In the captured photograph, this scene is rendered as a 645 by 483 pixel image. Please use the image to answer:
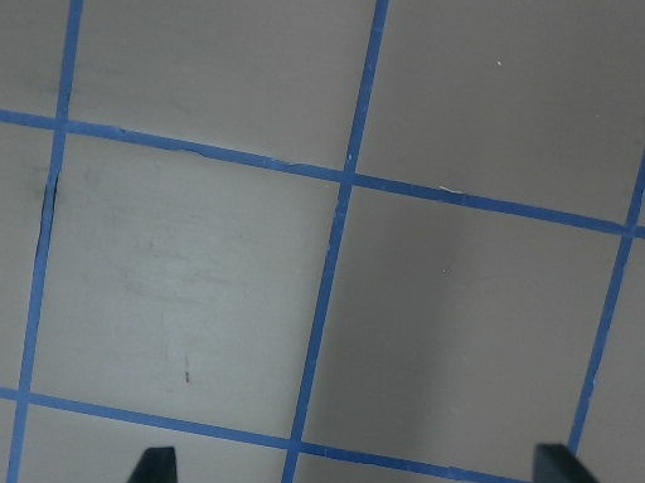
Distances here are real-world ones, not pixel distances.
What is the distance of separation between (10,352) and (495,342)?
417mm

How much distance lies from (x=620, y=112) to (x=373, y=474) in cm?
37.2

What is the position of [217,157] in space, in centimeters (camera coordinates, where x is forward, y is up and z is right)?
(48.1, 6.9, -8.7)

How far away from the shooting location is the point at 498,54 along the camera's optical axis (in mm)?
476

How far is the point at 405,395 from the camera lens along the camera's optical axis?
506 millimetres

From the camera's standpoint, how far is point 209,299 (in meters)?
0.494

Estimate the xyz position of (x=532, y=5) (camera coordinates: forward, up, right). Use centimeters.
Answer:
(47.3, 19.0, 16.8)

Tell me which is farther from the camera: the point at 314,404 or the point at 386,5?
the point at 314,404

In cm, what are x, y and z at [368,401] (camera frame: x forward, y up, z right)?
(50.6, -14.0, 4.0)

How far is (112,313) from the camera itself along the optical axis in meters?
0.493

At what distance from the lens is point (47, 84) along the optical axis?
470mm

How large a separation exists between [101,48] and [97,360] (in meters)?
0.261

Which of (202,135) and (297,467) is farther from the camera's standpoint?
(297,467)

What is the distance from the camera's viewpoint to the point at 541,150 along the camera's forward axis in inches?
19.13

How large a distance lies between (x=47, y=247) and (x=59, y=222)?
24mm

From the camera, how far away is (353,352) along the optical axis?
50.1 cm

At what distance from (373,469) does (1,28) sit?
48.5cm

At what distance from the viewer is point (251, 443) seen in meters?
0.508

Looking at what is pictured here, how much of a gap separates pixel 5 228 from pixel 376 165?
0.314m

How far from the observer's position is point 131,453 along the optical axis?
507 millimetres

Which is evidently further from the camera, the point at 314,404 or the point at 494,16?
the point at 314,404
